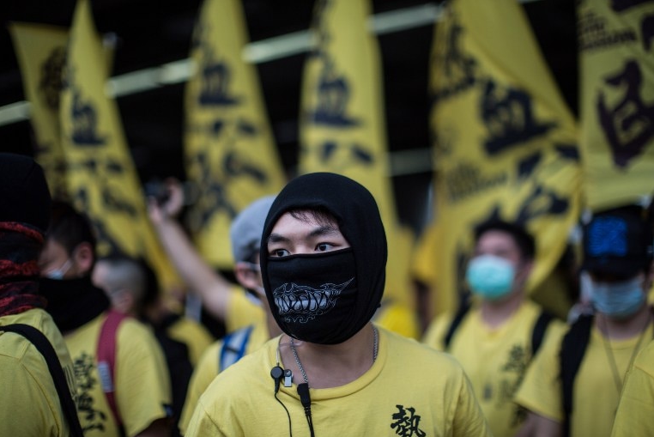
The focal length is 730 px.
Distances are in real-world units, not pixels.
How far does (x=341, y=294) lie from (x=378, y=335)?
0.28 meters

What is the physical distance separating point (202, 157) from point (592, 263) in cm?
369

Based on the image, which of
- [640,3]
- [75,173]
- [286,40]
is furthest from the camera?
[286,40]

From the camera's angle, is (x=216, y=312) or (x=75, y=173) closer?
(x=216, y=312)

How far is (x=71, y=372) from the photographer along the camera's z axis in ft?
7.80

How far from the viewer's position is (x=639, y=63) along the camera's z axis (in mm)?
4066

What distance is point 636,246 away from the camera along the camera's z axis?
3122 mm

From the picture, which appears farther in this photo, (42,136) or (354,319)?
(42,136)

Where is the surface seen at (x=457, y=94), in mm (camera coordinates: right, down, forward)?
(940, -894, 5266)

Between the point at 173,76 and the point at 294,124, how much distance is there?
3.35m

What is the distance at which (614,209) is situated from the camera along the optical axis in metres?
3.67

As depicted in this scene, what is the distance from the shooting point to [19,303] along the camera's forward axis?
2235mm

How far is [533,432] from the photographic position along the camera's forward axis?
11.0 ft

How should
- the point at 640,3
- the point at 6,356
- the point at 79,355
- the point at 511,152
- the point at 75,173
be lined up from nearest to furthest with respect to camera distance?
1. the point at 6,356
2. the point at 79,355
3. the point at 640,3
4. the point at 511,152
5. the point at 75,173

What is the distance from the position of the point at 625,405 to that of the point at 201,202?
174 inches

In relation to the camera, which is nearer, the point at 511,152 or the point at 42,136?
the point at 511,152

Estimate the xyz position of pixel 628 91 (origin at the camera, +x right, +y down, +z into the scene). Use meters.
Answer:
(1.69, -0.71, 4.10)

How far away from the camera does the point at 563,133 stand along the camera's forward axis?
4738 millimetres

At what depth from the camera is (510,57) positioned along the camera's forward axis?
4871 millimetres

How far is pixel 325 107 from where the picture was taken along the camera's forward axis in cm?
519

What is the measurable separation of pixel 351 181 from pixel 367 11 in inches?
140

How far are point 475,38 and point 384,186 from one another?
3.92 ft

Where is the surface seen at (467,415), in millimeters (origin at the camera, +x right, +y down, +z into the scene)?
(411, 576, 2146)
